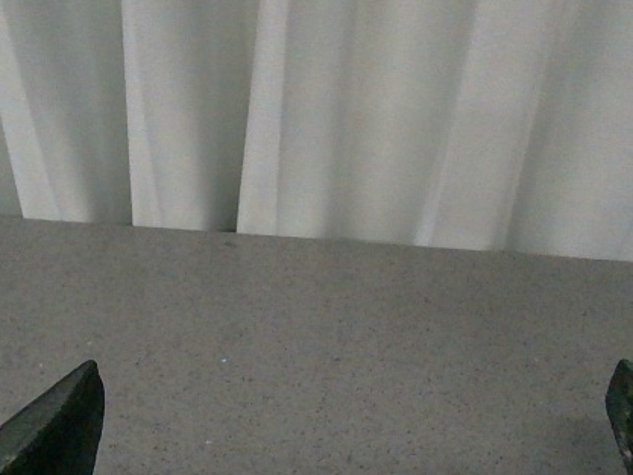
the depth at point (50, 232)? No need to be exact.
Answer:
About 668 mm.
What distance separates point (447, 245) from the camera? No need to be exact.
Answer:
About 672 mm.
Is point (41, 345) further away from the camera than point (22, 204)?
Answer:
No.
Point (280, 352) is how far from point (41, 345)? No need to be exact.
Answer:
About 201 mm.
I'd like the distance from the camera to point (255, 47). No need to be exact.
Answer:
About 552 mm.
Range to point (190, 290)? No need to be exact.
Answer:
About 581 mm.
